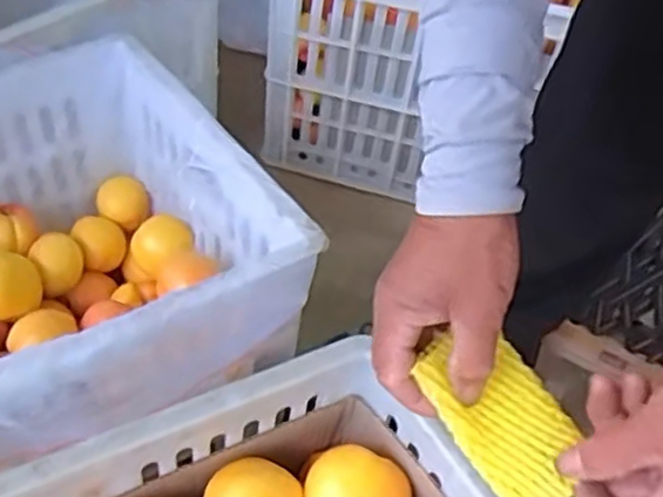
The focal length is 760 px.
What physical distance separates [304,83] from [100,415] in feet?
2.041

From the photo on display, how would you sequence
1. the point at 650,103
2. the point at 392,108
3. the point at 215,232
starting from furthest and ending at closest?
the point at 392,108, the point at 215,232, the point at 650,103

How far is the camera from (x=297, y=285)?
0.632 meters

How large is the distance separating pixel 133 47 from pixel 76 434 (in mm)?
406

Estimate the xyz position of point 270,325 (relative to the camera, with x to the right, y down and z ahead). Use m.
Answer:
(-0.051, 0.064, 0.621)

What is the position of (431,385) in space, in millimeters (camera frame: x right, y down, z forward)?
(52, 73, 403)

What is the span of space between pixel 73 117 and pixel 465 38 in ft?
1.703

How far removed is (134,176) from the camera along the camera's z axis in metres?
0.847

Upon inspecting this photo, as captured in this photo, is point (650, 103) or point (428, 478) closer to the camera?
point (428, 478)

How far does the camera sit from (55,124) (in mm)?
769

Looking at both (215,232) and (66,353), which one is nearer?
(66,353)

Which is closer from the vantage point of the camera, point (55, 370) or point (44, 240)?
point (55, 370)

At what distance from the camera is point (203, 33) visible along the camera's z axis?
97.7 centimetres

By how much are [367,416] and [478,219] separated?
24.2cm

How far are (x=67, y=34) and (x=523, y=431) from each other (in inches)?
25.06

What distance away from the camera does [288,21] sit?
3.226 feet

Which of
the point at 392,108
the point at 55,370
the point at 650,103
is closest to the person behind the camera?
the point at 55,370

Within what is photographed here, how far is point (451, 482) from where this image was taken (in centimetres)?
49.0

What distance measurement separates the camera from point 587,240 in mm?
626

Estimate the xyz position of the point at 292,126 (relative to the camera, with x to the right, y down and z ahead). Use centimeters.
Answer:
(-5.7, -16.3, 108.9)

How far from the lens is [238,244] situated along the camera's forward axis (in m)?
0.704

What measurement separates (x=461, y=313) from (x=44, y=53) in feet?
1.910

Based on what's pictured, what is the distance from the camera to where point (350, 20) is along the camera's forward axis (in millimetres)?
964
